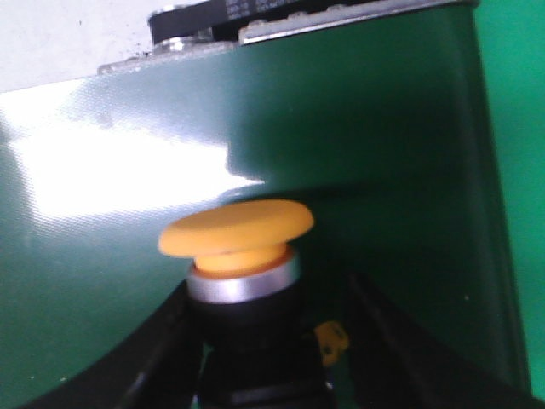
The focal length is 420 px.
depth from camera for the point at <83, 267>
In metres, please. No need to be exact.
It's about 0.15 metres away.
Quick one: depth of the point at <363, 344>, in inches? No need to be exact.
It's roughly 3 inches from the lens.
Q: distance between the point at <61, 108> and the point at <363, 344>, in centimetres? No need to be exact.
12 centimetres or so.
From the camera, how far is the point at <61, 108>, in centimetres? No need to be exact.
The camera is 14 centimetres from the point at <61, 108>.
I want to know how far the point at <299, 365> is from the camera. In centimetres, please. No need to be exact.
10 centimetres, roughly.
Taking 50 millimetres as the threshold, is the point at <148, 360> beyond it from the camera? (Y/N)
Y
